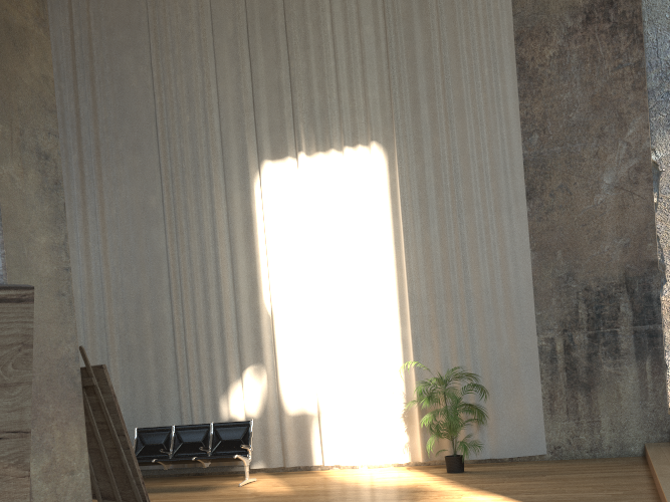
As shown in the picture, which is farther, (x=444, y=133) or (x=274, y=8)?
(x=274, y=8)

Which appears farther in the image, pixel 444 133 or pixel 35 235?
pixel 444 133

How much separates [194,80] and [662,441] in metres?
8.12

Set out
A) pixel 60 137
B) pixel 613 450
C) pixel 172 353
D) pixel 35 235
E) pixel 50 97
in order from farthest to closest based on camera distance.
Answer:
1. pixel 60 137
2. pixel 172 353
3. pixel 613 450
4. pixel 50 97
5. pixel 35 235

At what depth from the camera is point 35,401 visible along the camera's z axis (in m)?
4.75

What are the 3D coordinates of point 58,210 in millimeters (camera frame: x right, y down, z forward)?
(-1638, -241, 5282)

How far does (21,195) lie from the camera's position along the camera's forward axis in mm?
4956

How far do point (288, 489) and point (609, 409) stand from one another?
4.24 m

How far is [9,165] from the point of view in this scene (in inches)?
193

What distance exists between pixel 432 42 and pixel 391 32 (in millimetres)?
604

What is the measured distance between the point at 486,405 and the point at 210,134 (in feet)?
18.0

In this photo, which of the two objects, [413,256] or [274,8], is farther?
[274,8]

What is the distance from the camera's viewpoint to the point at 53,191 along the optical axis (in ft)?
17.3

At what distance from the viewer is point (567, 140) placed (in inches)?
467

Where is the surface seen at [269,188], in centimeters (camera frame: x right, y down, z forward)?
(-93, -86, 1278)

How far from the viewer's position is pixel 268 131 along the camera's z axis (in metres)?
12.9

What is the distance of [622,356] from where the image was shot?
1134 cm

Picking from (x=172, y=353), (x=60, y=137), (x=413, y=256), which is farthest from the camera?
(x=60, y=137)

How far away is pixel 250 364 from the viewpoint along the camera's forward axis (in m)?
12.6

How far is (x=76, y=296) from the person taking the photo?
1359 centimetres

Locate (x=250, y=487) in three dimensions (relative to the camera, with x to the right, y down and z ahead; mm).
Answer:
(-1070, 2990, 10923)

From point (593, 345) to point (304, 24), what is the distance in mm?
5860

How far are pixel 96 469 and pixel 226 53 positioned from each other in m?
8.53
